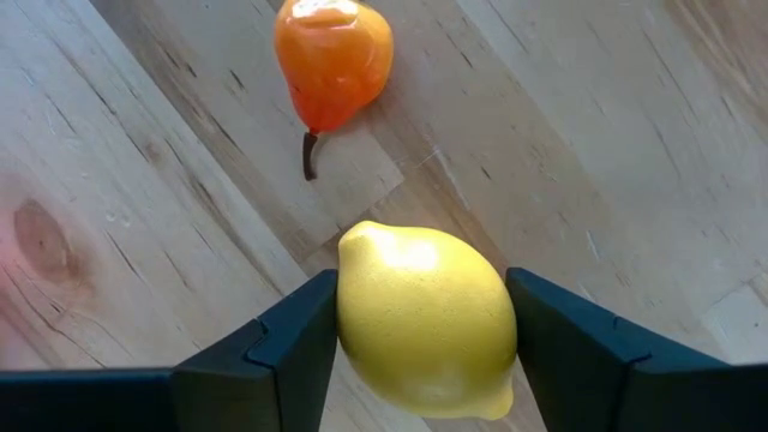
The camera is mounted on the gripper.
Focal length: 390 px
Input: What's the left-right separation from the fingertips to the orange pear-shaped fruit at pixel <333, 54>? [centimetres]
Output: 2.5 centimetres to the left
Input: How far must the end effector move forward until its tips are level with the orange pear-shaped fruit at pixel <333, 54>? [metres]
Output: 0.007 metres
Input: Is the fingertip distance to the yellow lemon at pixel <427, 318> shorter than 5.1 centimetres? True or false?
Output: true
